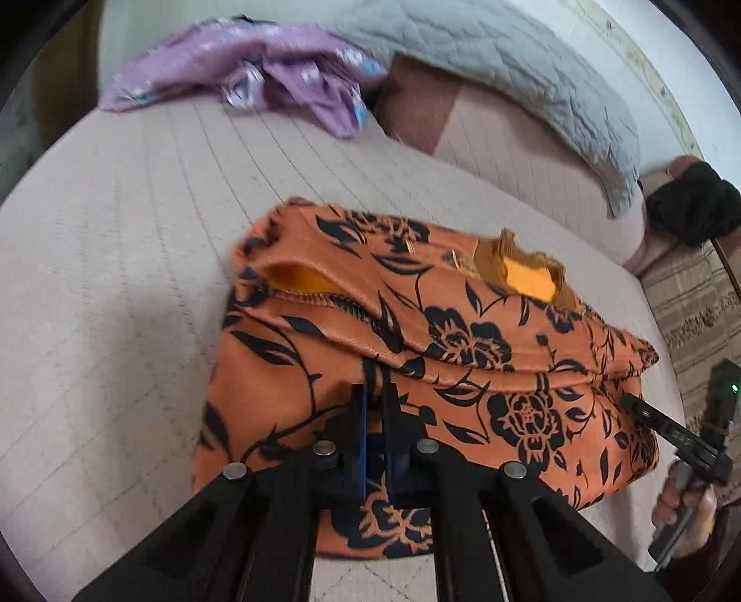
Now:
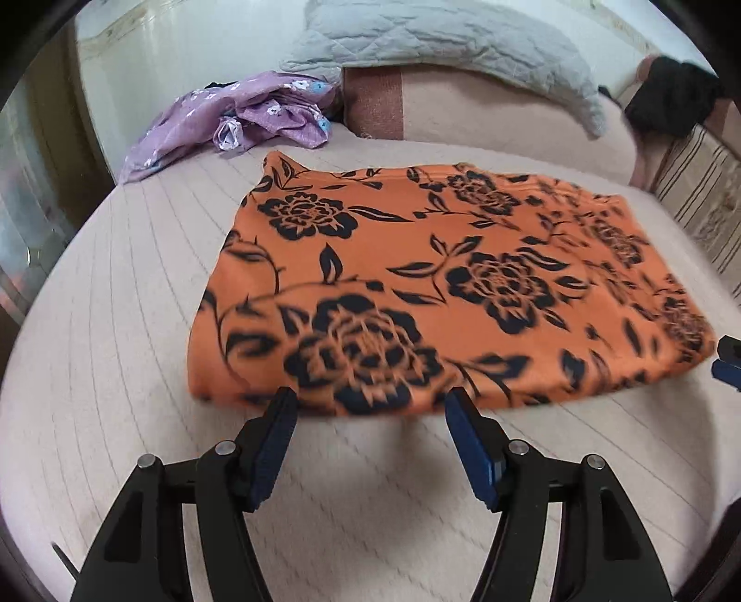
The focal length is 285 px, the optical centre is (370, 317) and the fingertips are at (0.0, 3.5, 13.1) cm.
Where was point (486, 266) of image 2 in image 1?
[520, 395]
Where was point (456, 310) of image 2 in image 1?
[497, 450]
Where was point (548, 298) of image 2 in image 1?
[560, 436]
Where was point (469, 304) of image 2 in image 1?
[507, 445]
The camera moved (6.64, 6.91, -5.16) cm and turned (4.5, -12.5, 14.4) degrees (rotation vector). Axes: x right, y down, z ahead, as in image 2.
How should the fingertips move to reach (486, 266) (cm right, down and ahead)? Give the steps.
Same point in image 1: (520, 395)
Lens distortion: too large to triangulate
Estimated depth: about 16.8 cm
Right of the camera: about 7.4 cm
Down from the camera: about -3.2 cm
Offset = (right, down, depth) - fingertips = (7.4, -3.2, 16.8) - (0.0, 3.5, 13.1) = (7.4, -6.7, 3.7) cm
If I closed now, would that point be between the fingertips? no
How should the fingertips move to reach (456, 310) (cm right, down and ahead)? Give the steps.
Same point in image 1: (497, 450)
Lens distortion: too large to triangulate
Estimated depth: about 14.7 cm
Right of the camera: about 4.6 cm
Down from the camera: about -0.3 cm
Offset = (right, down, depth) - fingertips = (4.6, -0.3, 14.7) - (0.0, 3.5, 13.1) = (4.6, -3.8, 1.6) cm
If I closed now, would that point be between the fingertips? no
